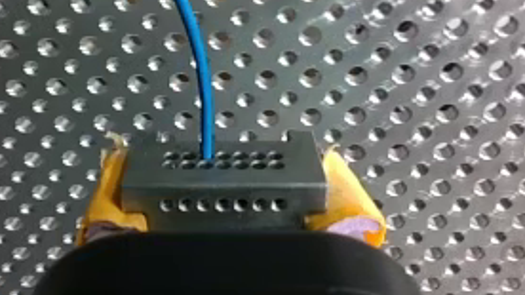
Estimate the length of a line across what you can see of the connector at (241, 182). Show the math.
True span ~ 4.1 cm
Opposite edges: (120, 186), (324, 180)
Span in pixels = sqrt((324 - 120)**2 + (186 - 180)**2) = 204 px
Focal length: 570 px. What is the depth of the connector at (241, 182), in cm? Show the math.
Depth = focal length * true span / span in pixels = 570 * 4.1 / 204 = 11.5 cm
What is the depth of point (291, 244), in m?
0.08
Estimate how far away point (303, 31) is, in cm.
25.3
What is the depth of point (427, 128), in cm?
26.6
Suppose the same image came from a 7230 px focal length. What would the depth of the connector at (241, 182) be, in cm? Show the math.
Depth = focal length * true span / span in pixels = 7230 * 4.1 / 204 = 145.3 cm
